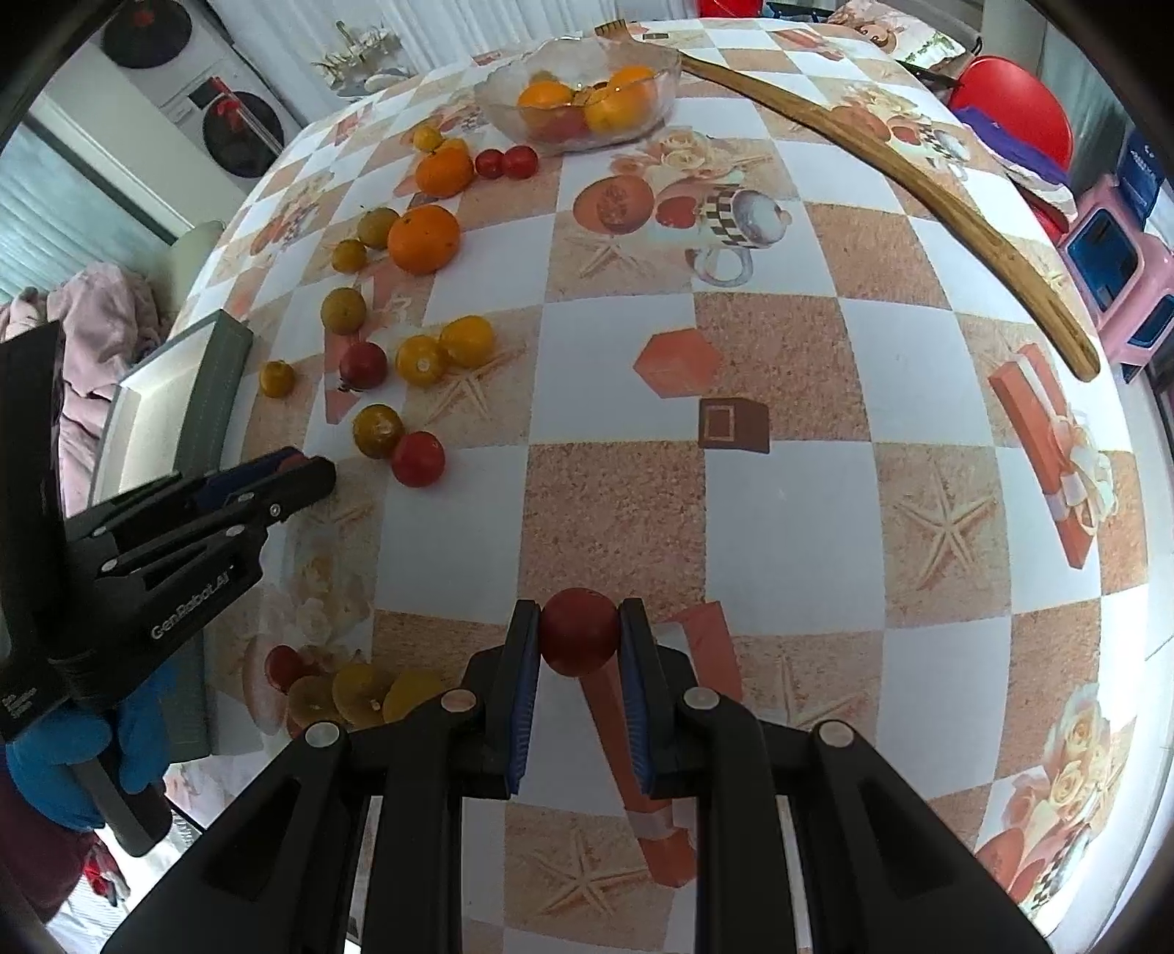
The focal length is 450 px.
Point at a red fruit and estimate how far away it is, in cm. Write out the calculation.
Position in the image: (417, 459)
Endpoints: (417, 431), (417, 487)
Apparent size = 487 - 431 = 56 px
Physical size ~ 2.1 cm
Depth = focal length * physical size / apparent size = 450 * 2.1 / 56 = 16.9 cm
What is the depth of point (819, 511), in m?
0.137
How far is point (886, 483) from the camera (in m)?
0.132
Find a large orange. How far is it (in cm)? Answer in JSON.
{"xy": [425, 236], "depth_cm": 18.6}
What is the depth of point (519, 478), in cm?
16.6
